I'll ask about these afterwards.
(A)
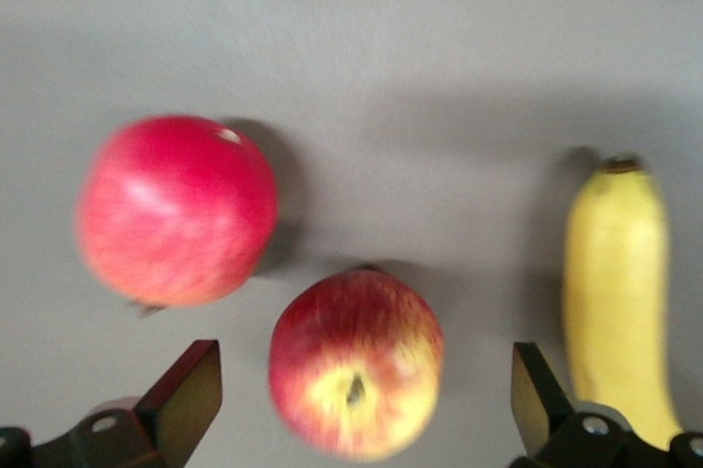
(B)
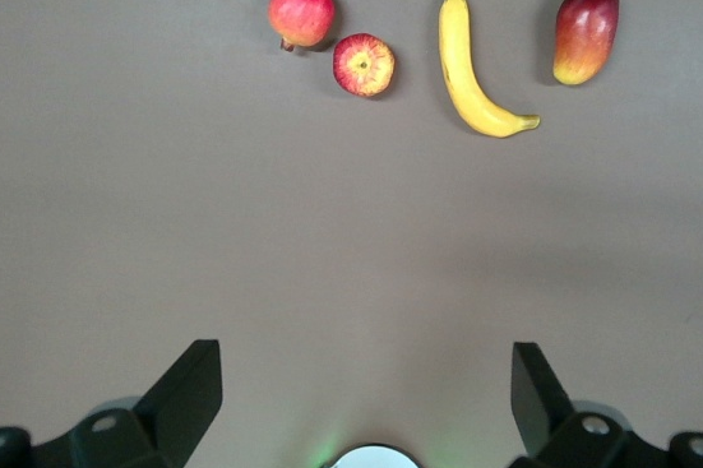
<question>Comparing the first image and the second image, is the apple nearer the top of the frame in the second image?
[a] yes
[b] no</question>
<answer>[a]</answer>
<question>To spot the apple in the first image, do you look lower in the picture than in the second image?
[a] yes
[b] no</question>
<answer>[a]</answer>
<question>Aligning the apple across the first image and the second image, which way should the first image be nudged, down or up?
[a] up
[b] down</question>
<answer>[a]</answer>
